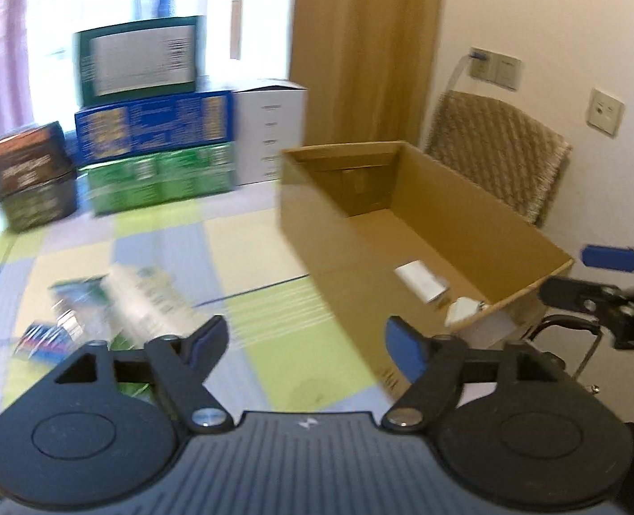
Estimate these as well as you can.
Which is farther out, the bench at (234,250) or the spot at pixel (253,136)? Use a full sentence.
Of the bench at (234,250) and the spot at pixel (253,136), the one sitting further away is the spot at pixel (253,136).
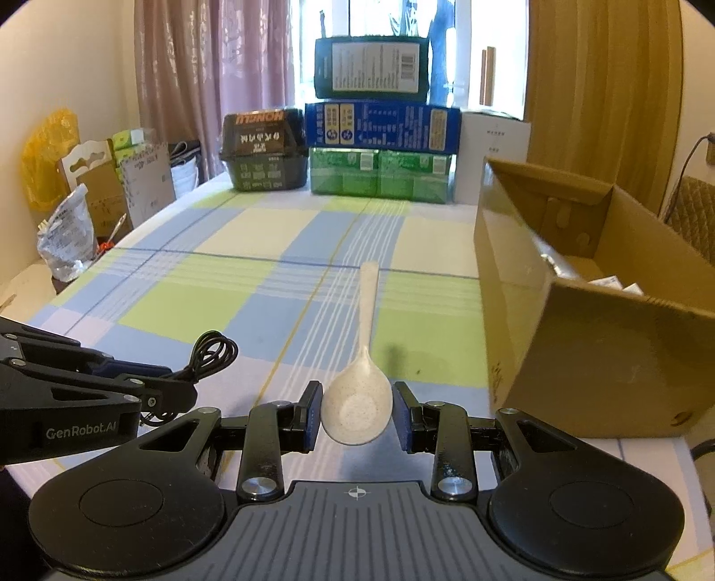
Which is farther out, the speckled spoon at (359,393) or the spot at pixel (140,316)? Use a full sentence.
Of the speckled spoon at (359,393) and the spot at pixel (140,316), the one sitting further away is the spot at pixel (140,316).
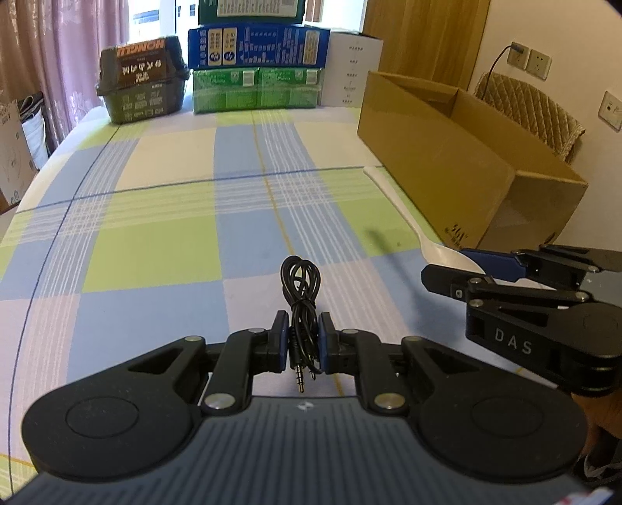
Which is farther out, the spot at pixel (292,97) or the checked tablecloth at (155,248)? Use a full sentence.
Of the spot at pixel (292,97) and the checked tablecloth at (155,248), the one sitting further away is the spot at pixel (292,97).
